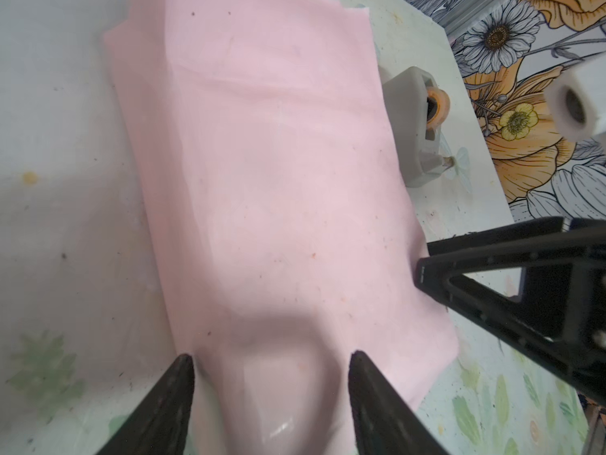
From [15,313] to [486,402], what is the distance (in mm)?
412

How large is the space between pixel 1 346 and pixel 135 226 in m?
0.07

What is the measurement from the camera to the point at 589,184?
0.52 meters

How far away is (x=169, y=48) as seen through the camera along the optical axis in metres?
0.10

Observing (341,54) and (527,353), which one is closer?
(527,353)

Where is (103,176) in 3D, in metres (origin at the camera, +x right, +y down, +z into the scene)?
(-0.109, -0.026, 0.136)

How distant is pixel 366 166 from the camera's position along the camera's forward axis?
0.15 m

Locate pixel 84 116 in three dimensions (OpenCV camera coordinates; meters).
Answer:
(-0.121, -0.057, 0.136)

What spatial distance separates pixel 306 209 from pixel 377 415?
69 millimetres

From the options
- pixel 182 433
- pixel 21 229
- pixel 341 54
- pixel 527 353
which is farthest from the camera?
pixel 341 54

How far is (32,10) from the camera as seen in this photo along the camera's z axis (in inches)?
5.12

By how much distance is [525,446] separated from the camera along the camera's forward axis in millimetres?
356

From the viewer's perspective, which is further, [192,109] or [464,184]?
[464,184]

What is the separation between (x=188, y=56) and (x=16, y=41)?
0.357 feet

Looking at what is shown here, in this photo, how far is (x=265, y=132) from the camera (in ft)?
0.37

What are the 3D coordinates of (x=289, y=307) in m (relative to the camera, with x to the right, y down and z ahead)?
(-0.006, 0.028, 0.106)

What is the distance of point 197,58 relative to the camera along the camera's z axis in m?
0.10

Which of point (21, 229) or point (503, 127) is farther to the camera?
point (503, 127)

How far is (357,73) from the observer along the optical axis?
16.0 centimetres

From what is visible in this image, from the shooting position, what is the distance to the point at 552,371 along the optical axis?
0.13 metres

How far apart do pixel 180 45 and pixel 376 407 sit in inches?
5.29

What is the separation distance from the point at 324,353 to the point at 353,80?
13.4 cm

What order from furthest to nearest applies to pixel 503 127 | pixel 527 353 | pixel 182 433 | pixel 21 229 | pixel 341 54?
pixel 503 127, pixel 341 54, pixel 527 353, pixel 21 229, pixel 182 433
